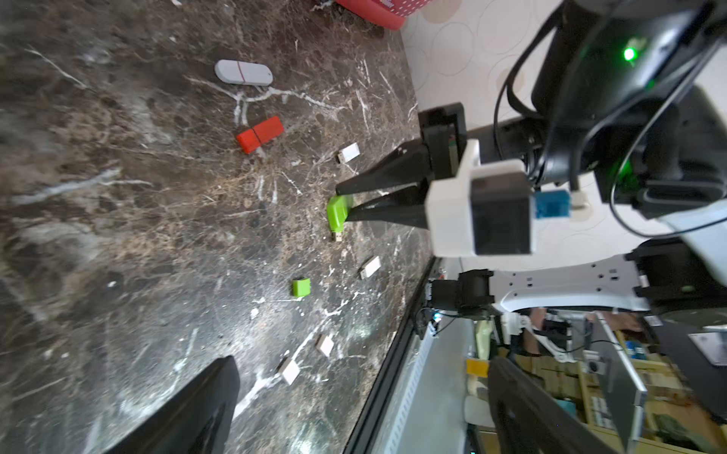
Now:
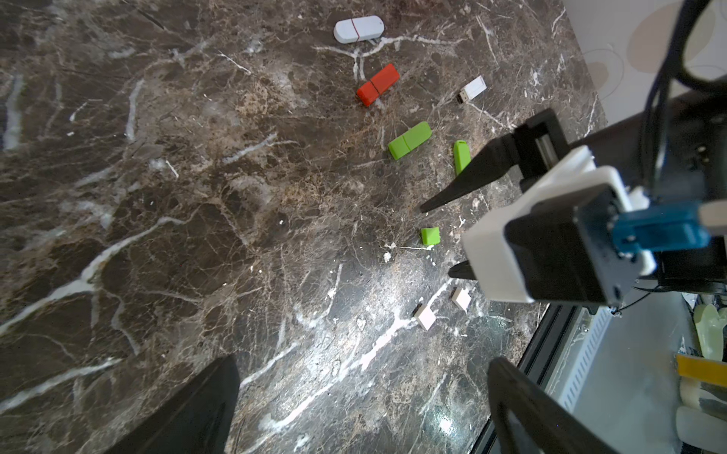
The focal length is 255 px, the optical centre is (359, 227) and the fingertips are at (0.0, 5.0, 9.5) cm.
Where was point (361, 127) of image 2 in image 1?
[238, 174]
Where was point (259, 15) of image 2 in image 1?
[110, 19]
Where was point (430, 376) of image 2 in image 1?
[289, 431]
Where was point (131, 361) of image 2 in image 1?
out of view
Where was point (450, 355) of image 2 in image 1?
[311, 404]
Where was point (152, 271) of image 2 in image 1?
out of view
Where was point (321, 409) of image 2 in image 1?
out of view
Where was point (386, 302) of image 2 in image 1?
[249, 363]
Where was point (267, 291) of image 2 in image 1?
[75, 381]
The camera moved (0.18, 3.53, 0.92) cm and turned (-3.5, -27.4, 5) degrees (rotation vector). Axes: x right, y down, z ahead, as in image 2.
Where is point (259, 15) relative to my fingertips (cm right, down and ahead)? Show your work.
Match in image 1: (110, 19)
Lens distortion: small
With the camera's turn undone = (110, 19) rotated by (3.5, 27.4, -5) degrees = (264, 66)
Shift in y = 66 - 15 = 51 px
Pixels from centre = 66 - 227 = -161 px
Depth = (focal length · move down - pixels from centre · move ahead) / shift = (255 · 3.53 - (-161) · 0.92) / 51 = (900.15 - (-148.12)) / 51 = 1048.27 / 51 = 20.6 cm
Right of the camera ≈ -8.1 cm
Down from the camera ≈ -16.1 cm
Offset = (right, down, depth) - fingertips = (-8.1, -16.1, 20.6) - (0.0, 5.0, 9.5) = (-8.1, -21.1, 11.1) cm
Would closing now pinch that exact spot? no
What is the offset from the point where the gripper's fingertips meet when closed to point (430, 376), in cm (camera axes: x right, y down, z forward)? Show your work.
Match in image 1: (289, 431)
Lens distortion: small, but non-square pixels can throw off triangulation
Depth by eye ≈ 25.9 cm
Right of the camera ≈ 7.2 cm
Down from the camera ≈ 14.2 cm
Offset = (right, down, depth) - fingertips = (7.2, 14.2, 25.9) - (0.0, 5.0, 9.5) = (7.2, 9.2, 16.4) cm
Would closing now pinch that exact spot? no
